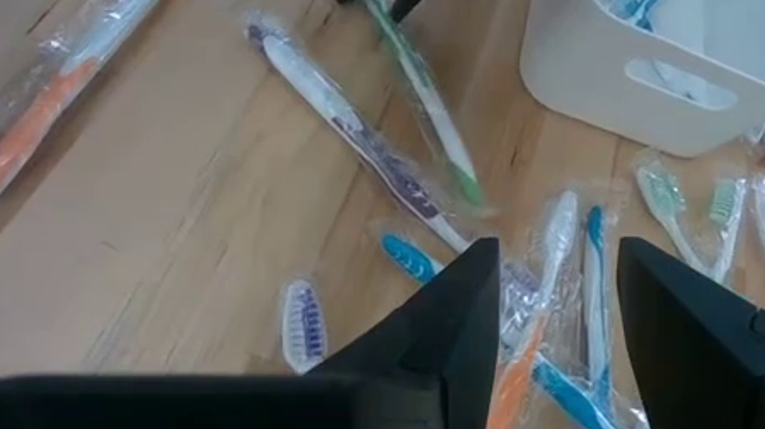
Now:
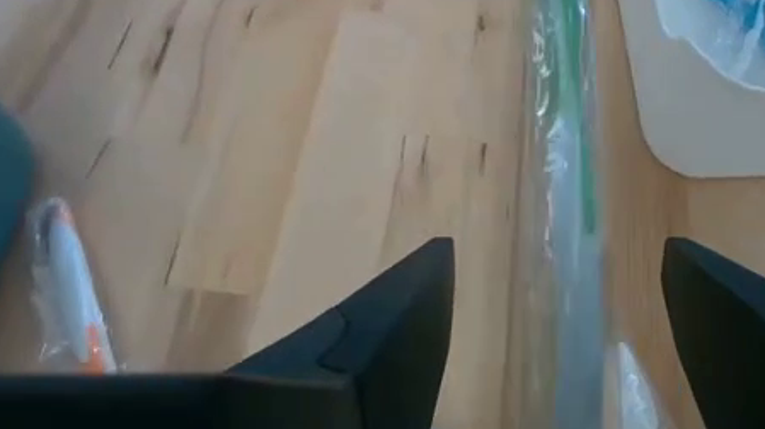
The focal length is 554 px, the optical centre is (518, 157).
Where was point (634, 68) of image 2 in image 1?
[532, 11]
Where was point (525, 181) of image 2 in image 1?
[411, 61]
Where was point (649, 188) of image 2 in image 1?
[513, 105]
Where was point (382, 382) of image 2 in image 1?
on the gripper
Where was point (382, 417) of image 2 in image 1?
on the gripper
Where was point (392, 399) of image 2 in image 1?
on the gripper
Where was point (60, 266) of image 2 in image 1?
out of view
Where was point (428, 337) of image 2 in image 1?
on the gripper
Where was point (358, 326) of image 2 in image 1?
on the gripper
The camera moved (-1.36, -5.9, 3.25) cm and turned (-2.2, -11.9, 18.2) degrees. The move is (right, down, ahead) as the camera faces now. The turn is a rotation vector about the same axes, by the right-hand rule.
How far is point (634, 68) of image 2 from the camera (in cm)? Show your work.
In image 1: (532, 11)
Lens distortion: small
With the camera's turn undone = (532, 11) rotated by (2.2, 11.9, -18.2) degrees = (596, -30)
Disparity in y = -30 - 68 = -98 px
Pixels from centre = -30 - 157 = -187 px
Depth = (focal length × move down - pixels from centre × move ahead) / disparity = (554 × (-5.9) - (-187) × 3.25) / (-98) = (-3268.6 - (-607.75)) / (-98) = -2660.85 / (-98) = 27.2 cm
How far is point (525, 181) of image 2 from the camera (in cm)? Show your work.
In image 1: (411, 61)
Lens distortion: small
With the camera's turn undone = (411, 61) rotated by (2.2, 11.9, -18.2) degrees = (498, 61)
Disparity in y = 61 - 181 = -120 px
Pixels from centre = 61 - 157 = -96 px
Depth = (focal length × move down - pixels from centre × move ahead) / disparity = (554 × (-5.9) - (-96) × 3.25) / (-120) = (-3268.6 - (-312)) / (-120) = -2956.6 / (-120) = 24.6 cm
